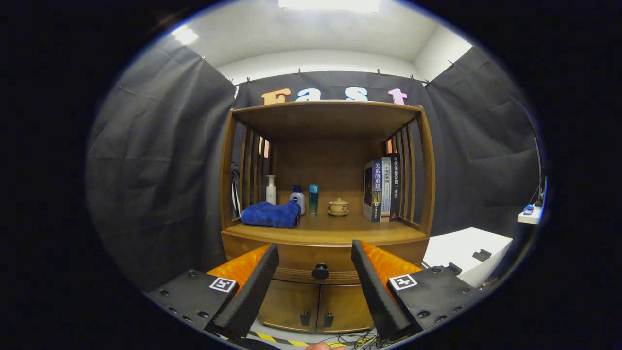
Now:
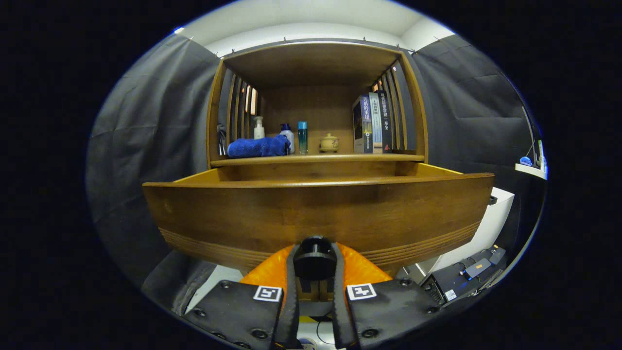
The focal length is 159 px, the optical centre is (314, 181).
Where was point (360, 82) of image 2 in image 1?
[374, 138]
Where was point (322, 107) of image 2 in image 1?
[334, 165]
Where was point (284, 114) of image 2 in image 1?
[296, 170]
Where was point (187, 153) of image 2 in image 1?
[200, 190]
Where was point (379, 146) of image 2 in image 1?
[386, 215]
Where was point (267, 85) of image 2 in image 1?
[280, 138]
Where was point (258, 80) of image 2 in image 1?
[270, 133]
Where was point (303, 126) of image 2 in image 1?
[314, 190]
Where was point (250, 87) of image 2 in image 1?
[263, 139]
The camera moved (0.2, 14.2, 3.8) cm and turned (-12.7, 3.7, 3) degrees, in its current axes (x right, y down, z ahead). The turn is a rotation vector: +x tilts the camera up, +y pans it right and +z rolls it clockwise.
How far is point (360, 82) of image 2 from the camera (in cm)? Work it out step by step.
Match in image 1: (374, 138)
Lens distortion: too large to triangulate
Depth by eye ≈ 57.2 cm
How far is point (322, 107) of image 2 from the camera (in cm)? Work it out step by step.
Match in image 1: (334, 165)
Lens distortion: too large to triangulate
Depth by eye ≈ 65.3 cm
